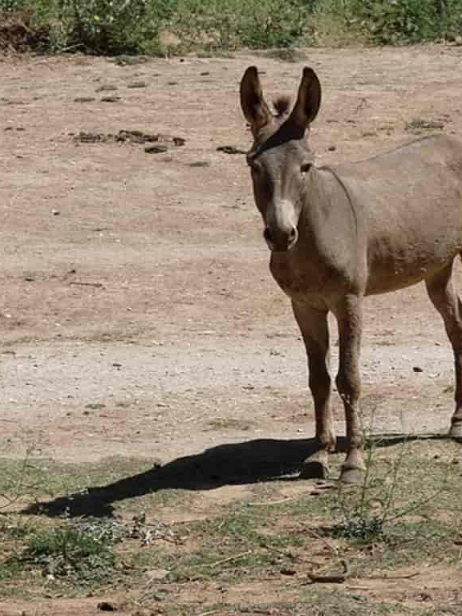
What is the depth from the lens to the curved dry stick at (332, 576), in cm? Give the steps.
Edge pixels: (308, 581), (349, 565)
Physical size across the view ~ 18.0 cm
Apparent size = sqrt((349 - 308)**2 + (581 - 565)**2) = 44 px
Focal length ~ 1730 px
Depth = focal length * physical size / apparent size = 1730 * 18.0 / 44 = 707.7 cm
